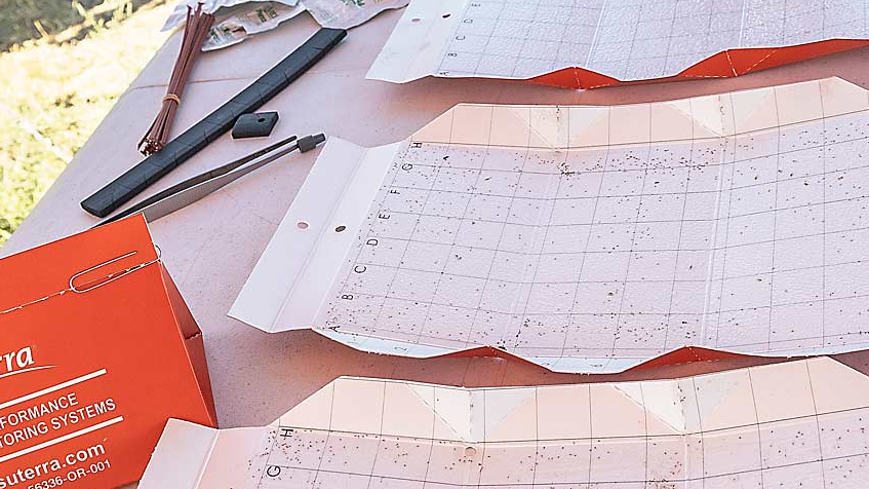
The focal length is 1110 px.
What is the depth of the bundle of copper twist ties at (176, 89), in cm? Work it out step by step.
Edge pixels: (201, 4), (145, 156)
True span ≈ 16.5 cm
Span in the image = √((201 − 145)² + (156 − 4)²) = 162 px
Depth = focal length × true span / span in the image = 1110 × 16.5 / 162 = 113.1 cm
